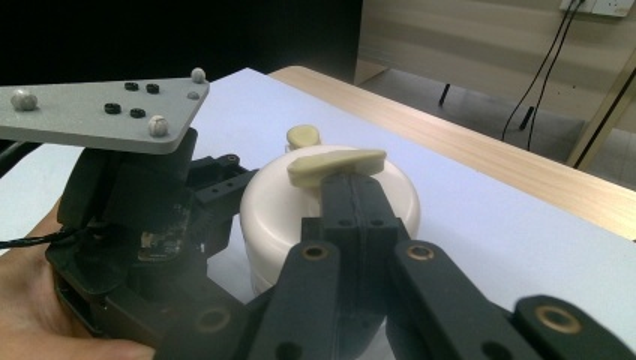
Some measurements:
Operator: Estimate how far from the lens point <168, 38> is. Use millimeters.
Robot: 708 millimeters
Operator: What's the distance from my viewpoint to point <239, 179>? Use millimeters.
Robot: 184 millimeters
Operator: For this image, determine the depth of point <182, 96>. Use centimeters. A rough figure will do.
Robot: 12 centimeters
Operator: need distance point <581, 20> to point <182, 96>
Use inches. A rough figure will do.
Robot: 53 inches
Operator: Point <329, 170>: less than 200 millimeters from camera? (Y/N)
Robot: Y
